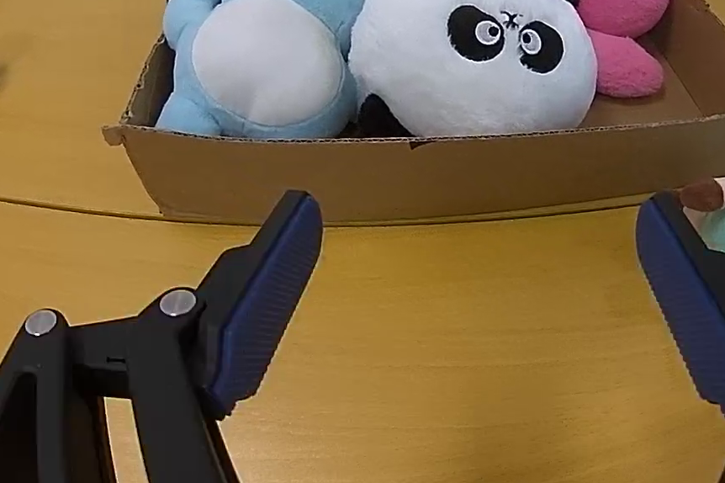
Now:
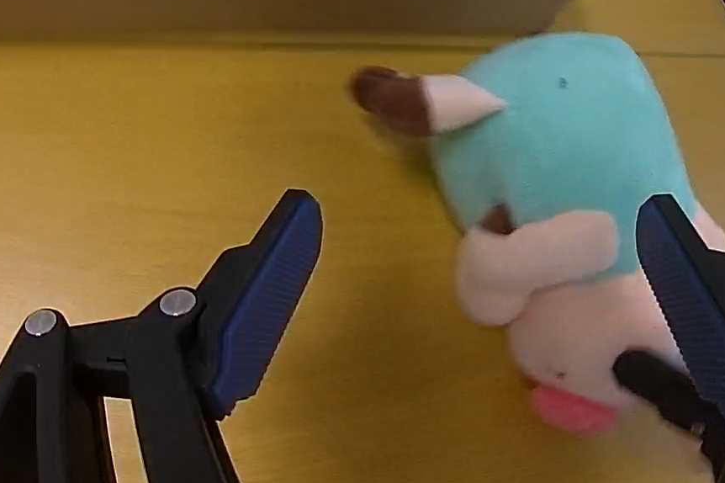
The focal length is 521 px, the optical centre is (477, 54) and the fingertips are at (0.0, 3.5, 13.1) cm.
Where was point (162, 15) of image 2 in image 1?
[479, 199]
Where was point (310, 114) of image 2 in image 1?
[594, 256]
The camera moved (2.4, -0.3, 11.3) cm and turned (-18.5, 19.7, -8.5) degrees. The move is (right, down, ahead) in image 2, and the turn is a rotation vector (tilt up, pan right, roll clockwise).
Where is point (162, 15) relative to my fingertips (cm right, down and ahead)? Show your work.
Same point in image 1: (479, 199)
Lens distortion: too large to triangulate
Estimated depth: about 19.9 cm
Right of the camera: about -13.9 cm
Down from the camera: about -1.7 cm
Offset = (right, down, depth) - fingertips = (-13.9, -1.7, 19.9) - (0.0, 3.5, 13.1) = (-13.9, -5.2, 6.8) cm
Is that point where the fingertips would close? no
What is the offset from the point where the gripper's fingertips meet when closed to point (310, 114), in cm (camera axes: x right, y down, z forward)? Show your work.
Same point in image 1: (594, 256)
Lens distortion: too large to triangulate
Estimated depth: about 23.0 cm
Right of the camera: about -7.7 cm
Down from the camera: about 2.8 cm
Offset = (right, down, depth) - fingertips = (-7.7, 2.8, 23.0) - (0.0, 3.5, 13.1) = (-7.7, -0.7, 9.9) cm
Is that point where the fingertips would close? no
